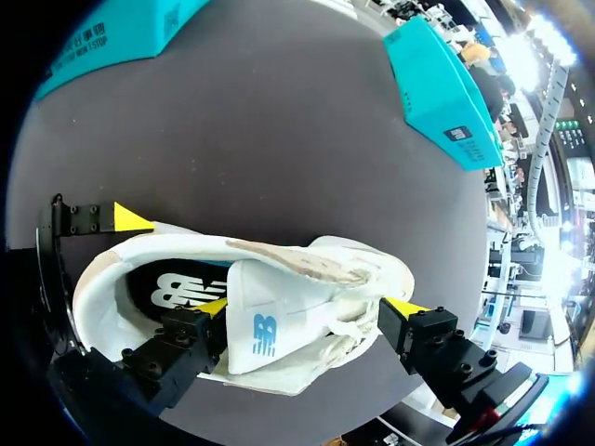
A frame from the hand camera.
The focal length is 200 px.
Which is at less depth: the tongue at pixel (265, 325) or the dark insole at pixel (172, 291)?
a: the tongue
b: the dark insole
a
Straight-line distance, the spot at (301, 76) to the dark insole at pixel (172, 291)?
a: 47.2 cm
b: 27.3 cm
b
what is distance of the spot at (272, 388) to the camera
a: 13.1 cm
b: 3.9 cm
c: 7.2 cm
c
Determine whether the spot at (473, 231) is positioned farther from the camera than the spot at (199, 308).
a: Yes
b: No
a
i need the depth for the spot at (301, 76)
a: 19.9 cm
b: 14.1 cm
c: 7.0 cm
d: 9.9 cm
a
Which has the larger depth value, the spot at (165, 185) or the spot at (410, 226)?
a: the spot at (165, 185)
b: the spot at (410, 226)
b
I'm wondering how far the tongue at pixel (265, 325) is from the spot at (165, 185).
a: 14.9 cm
b: 32.3 cm
a
